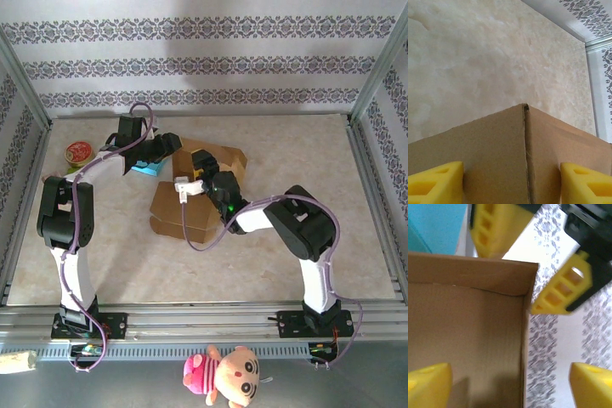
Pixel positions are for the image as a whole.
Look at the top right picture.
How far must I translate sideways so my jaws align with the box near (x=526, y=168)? 0.6 cm to the right, more or less.
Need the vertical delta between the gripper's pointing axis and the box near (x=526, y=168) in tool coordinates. A correction of 1.6 cm up.
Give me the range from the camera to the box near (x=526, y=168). 7.4 cm from the camera.
